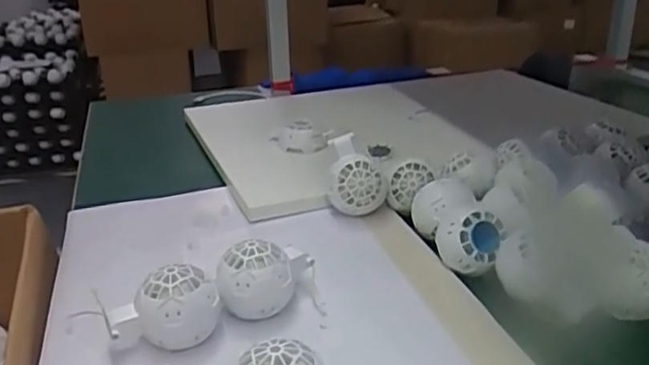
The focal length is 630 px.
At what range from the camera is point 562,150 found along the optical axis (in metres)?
0.685

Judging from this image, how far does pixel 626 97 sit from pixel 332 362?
0.954m

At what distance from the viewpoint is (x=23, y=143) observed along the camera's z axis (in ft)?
8.718

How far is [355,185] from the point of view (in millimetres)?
615

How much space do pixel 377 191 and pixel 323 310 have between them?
16.8 cm

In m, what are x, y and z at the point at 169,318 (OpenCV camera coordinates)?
(-0.111, 0.097, 0.449)

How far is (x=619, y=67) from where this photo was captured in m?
1.168

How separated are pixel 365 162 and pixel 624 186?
0.265m

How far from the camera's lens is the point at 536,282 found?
0.511 meters

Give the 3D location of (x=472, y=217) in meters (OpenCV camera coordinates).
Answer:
(0.126, 0.030, 0.537)

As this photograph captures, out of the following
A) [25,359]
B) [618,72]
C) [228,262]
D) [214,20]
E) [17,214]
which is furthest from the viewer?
[214,20]

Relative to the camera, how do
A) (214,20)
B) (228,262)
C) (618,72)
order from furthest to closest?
(214,20)
(618,72)
(228,262)

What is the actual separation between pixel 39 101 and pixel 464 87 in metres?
2.145

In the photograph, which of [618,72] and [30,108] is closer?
[618,72]

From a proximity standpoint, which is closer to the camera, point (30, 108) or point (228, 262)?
point (228, 262)

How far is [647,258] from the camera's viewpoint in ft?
1.557

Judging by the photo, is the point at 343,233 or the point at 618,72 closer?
the point at 343,233

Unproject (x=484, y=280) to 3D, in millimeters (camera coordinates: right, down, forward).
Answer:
(136, 84, 535)

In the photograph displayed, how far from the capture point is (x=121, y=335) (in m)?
0.466

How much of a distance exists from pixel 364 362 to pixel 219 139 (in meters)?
0.613

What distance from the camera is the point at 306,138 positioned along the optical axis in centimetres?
76.9

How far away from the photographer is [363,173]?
2.019 feet

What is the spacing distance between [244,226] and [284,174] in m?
0.170
